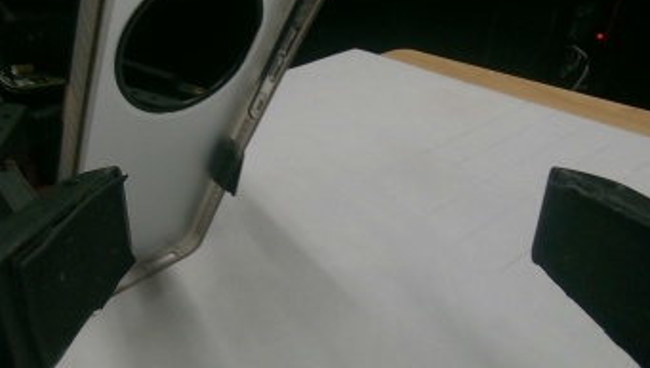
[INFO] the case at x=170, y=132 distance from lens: 148 mm
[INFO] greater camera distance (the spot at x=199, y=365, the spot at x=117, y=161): the spot at x=199, y=365
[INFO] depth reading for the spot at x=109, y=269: 80 mm
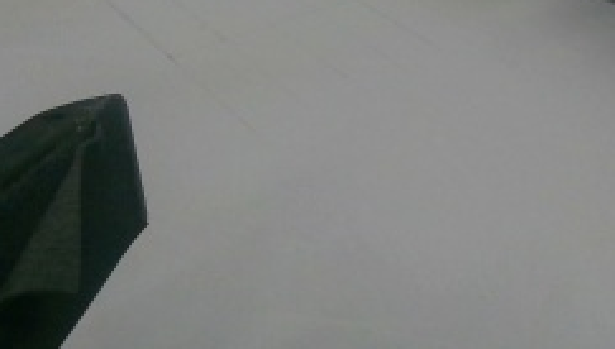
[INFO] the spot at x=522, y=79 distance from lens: 280 mm
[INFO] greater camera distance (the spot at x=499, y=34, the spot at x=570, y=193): the spot at x=499, y=34
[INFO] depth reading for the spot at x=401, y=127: 248 mm
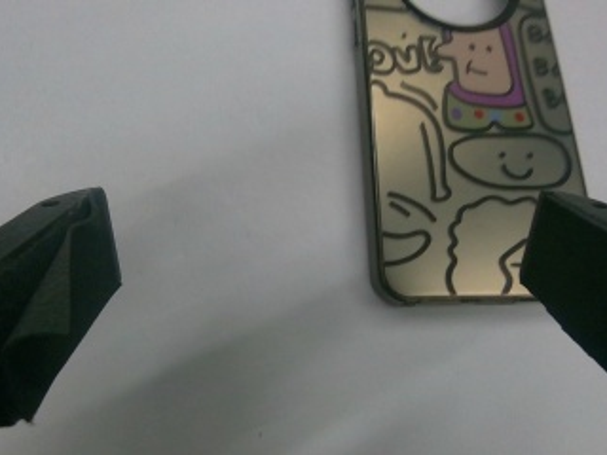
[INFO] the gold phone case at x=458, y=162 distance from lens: 143 mm
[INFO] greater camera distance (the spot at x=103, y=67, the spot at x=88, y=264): the spot at x=103, y=67
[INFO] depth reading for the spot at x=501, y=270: 134 mm
